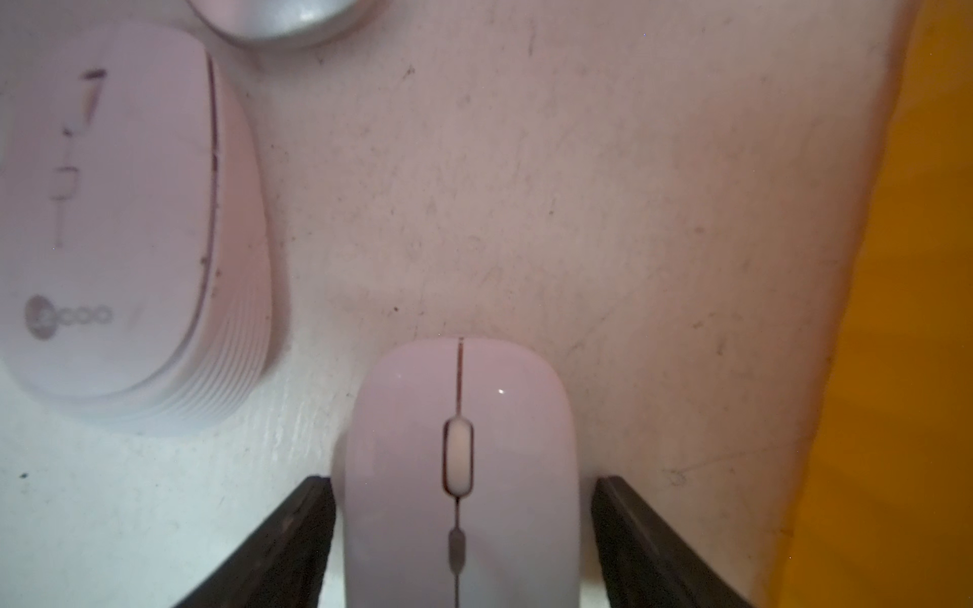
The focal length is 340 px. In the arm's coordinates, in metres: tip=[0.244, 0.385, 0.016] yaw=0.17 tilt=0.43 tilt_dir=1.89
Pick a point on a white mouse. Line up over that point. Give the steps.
White mouse: pixel (457, 474)
Going straight down, the gripper lands at: (477, 484)
Error right in the picture ≈ -0.003 m
Error up in the picture ≈ 0.015 m
Picture right, in the arm's axes = (cos(yaw), sin(yaw)) = (cos(0.17), sin(0.17)) = (0.986, 0.169)
Picture up, in the arm's axes = (-sin(yaw), cos(yaw)) = (-0.169, 0.986)
Move = error right · picture right + error up · picture up = -0.003 · (0.986, 0.169) + 0.015 · (-0.169, 0.986) = (-0.005, 0.014) m
Goal = tip + move = (0.244, 0.385) + (-0.005, 0.014) = (0.239, 0.399) m
Distance to move = √((-0.005)² + 0.014²) = 0.015 m
Lined up already (within 0.02 m)? 0.015 < 0.02, so yes
